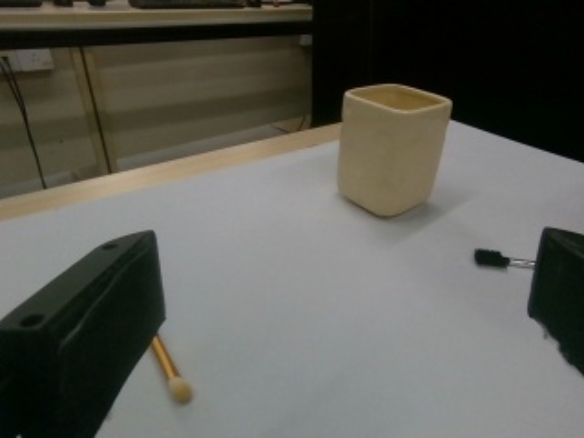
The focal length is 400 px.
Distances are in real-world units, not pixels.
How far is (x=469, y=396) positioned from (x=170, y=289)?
21.4 centimetres

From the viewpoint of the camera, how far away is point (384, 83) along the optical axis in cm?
148.9

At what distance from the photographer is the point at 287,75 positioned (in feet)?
6.007

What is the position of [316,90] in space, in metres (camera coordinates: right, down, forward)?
(0.096, -0.491, 1.510)

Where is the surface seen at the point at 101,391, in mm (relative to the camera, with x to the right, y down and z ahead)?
(-31, 28, 65)

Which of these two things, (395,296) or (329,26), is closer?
(395,296)

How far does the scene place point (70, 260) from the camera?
32.5cm

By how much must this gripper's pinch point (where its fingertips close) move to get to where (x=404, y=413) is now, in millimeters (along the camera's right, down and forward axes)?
(49, 101, 105)

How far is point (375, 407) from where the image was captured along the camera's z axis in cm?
22.0

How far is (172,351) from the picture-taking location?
25.1 centimetres

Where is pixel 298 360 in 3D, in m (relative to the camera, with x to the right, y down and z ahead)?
(0.004, 0.088, 0.247)

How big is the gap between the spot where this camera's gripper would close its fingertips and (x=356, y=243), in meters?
0.248

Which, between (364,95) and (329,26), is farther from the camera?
(329,26)

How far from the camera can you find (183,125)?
1618 mm

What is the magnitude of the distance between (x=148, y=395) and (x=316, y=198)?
0.848ft

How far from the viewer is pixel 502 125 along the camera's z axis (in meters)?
1.095

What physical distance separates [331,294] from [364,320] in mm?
33

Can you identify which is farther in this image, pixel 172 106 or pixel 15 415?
pixel 172 106

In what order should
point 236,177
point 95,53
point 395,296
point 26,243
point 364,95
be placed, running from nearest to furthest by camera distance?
point 395,296 → point 26,243 → point 364,95 → point 236,177 → point 95,53

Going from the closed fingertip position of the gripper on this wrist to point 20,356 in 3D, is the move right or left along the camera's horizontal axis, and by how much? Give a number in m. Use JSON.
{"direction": "left", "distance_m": 0.052}

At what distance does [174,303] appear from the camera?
0.939 feet

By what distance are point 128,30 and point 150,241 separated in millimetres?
1093

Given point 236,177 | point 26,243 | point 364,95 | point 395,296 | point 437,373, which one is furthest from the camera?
point 236,177

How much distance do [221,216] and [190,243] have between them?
2.01 inches

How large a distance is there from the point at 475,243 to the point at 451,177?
141mm

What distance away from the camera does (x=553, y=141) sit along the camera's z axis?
0.979m

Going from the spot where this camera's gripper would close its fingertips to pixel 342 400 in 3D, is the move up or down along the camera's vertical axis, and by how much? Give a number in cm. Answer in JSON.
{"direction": "down", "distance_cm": 9.6}
